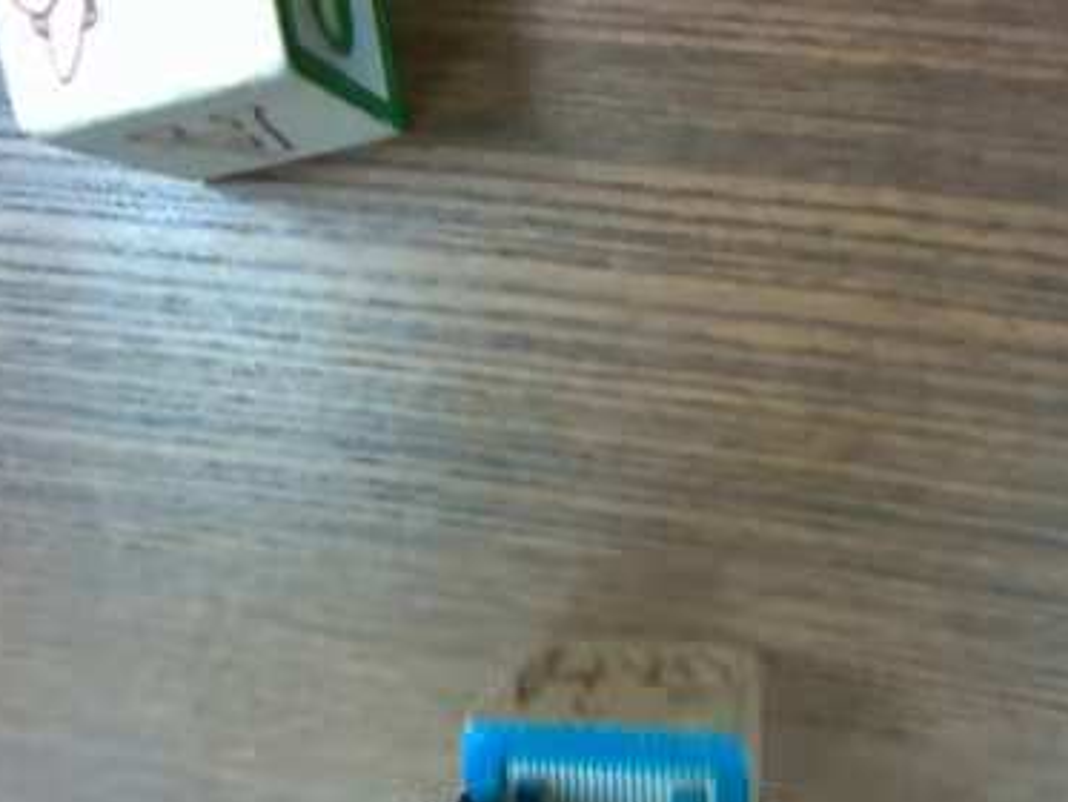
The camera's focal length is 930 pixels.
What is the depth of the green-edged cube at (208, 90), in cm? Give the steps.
Physical size ≈ 4.1 cm
Edges: (7, 90), (399, 90)
Size in pixels = 399 − 7 = 392 px
Depth = focal length × physical size / size in pixels = 930 × 4.1 / 392 = 9.7 cm
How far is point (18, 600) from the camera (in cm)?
13.8
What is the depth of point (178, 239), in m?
0.125
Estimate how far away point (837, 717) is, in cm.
12.2
